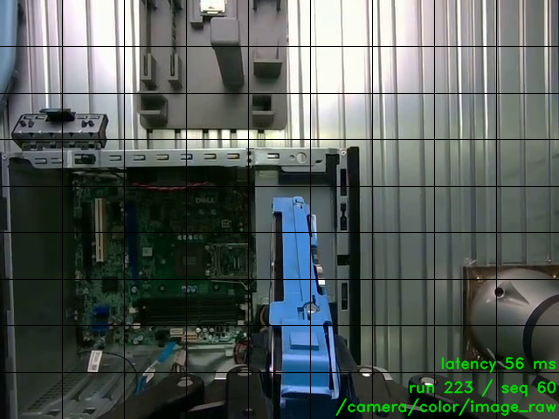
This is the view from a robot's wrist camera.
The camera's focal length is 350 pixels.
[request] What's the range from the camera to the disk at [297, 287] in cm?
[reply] 15.3 cm
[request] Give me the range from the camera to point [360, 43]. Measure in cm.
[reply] 50.6 cm
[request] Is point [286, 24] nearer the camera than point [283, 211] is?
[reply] no
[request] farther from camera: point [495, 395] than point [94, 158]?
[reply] yes
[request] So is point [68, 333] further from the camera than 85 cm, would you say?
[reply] no
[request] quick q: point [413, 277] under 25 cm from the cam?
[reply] no
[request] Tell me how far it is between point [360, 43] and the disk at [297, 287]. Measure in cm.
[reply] 46.8 cm
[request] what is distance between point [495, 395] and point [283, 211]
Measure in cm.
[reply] 53.3 cm
